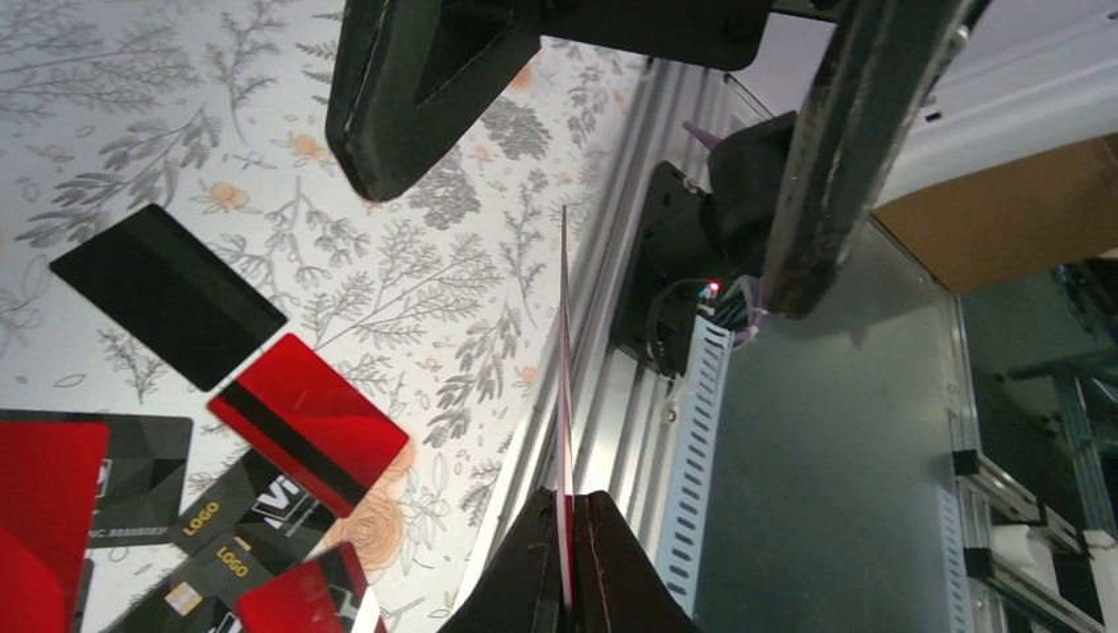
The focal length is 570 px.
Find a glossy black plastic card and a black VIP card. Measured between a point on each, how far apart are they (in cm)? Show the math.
Glossy black plastic card: pixel (145, 271), depth: about 26.7 cm
Black VIP card: pixel (253, 507), depth: about 26.1 cm
Offset in the image plane: about 12.2 cm
Depth offset = 26.7 - 26.1 = 0.6 cm
Total distance = sqrt(offset in the image plane^2 + depth offset^2) = sqrt(12.2^2 + 0.6^2) = 12.2 cm
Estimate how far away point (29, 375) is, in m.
0.23
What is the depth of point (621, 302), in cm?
43.3
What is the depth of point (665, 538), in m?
0.39
